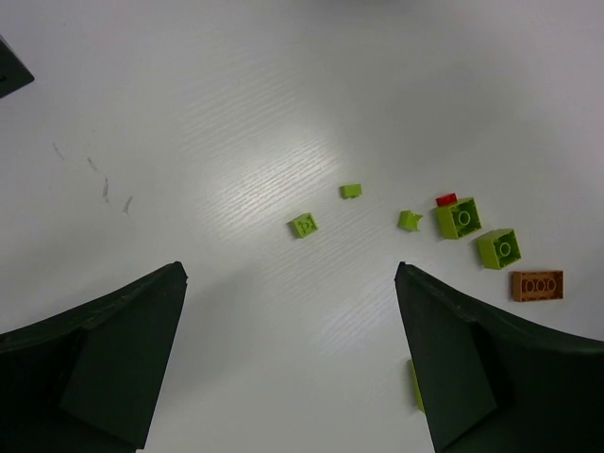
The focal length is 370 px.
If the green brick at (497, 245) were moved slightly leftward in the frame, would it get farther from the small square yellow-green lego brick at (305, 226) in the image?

no

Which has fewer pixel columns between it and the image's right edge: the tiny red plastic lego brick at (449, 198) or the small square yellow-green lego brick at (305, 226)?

the tiny red plastic lego brick

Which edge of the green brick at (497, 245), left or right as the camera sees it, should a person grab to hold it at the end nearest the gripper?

left

